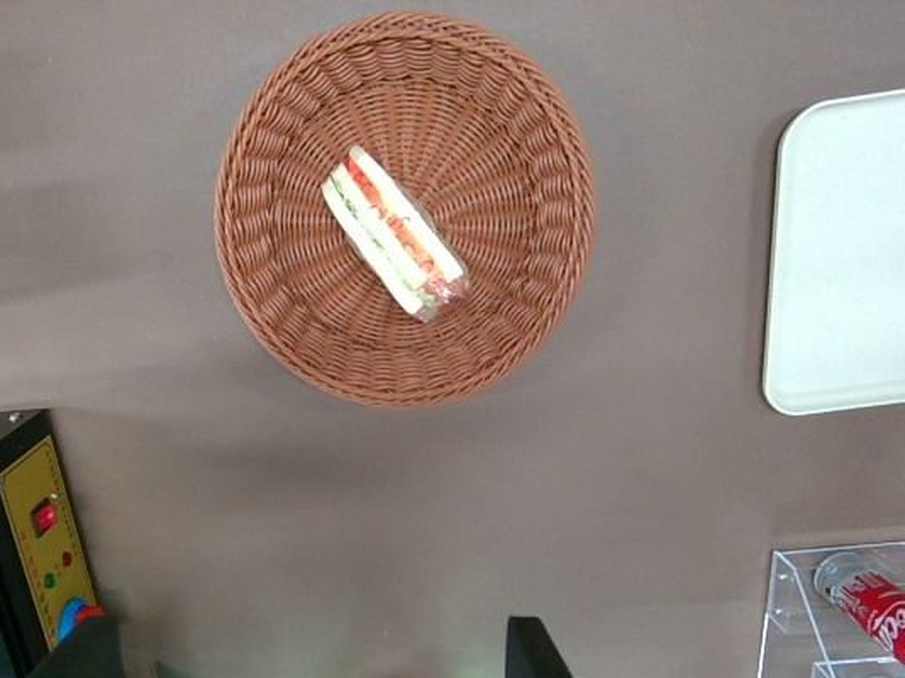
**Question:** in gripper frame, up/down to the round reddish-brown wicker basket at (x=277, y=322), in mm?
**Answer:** 64mm up.

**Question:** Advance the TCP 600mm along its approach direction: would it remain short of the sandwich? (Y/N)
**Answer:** N.

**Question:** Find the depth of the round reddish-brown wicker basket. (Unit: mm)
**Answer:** Roughly 548mm.

